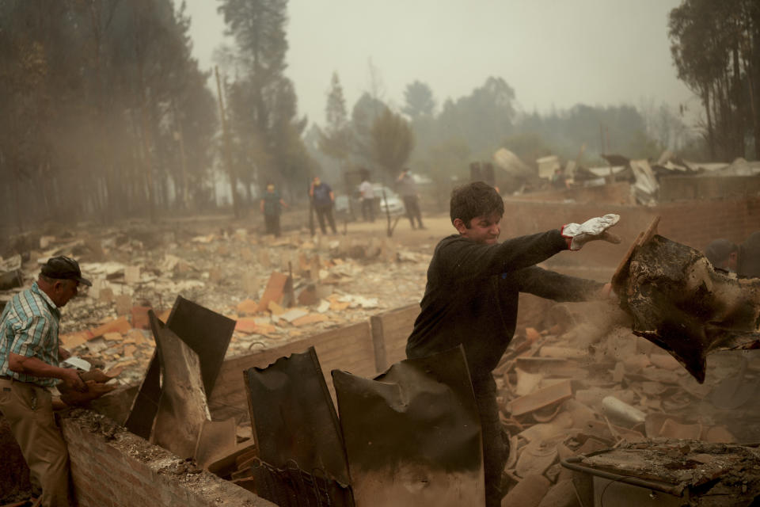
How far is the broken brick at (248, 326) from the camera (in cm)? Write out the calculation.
Edges: (235, 327), (258, 327)
Actual size ≈ 33.3 cm
Size in the image = 258 - 235 = 23 px
Focal length ≈ 520 px
Distance from the camera = focal length × actual size / size in the image = 520 × 33.3 / 23 = 752.9 cm
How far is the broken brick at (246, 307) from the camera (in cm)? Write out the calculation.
Edges: (236, 306), (258, 306)
Actual size ≈ 37.3 cm
Size in the image = 258 - 236 = 22 px
Distance from the camera = focal length × actual size / size in the image = 520 × 37.3 / 22 = 881.6 cm
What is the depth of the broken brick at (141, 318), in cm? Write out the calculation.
Edges: (140, 305), (140, 329)
Actual size ≈ 34.5 cm
Size in the image = 329 - 305 = 24 px
Distance from the camera = focal length × actual size / size in the image = 520 × 34.5 / 24 = 747.5 cm
